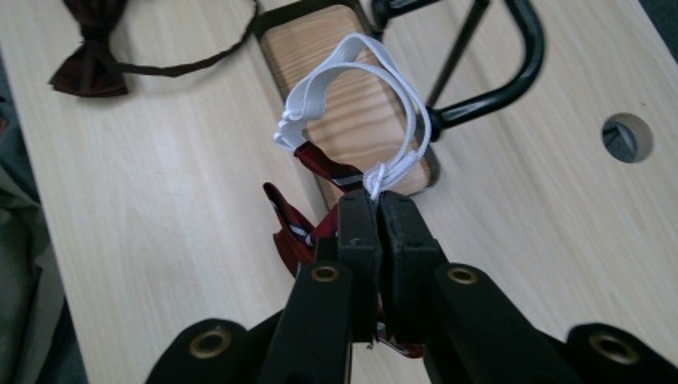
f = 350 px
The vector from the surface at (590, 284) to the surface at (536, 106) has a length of 16.8 centimeters.
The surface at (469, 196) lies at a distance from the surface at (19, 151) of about 44.4 centimeters.
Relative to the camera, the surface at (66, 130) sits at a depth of 31.3 centimeters.
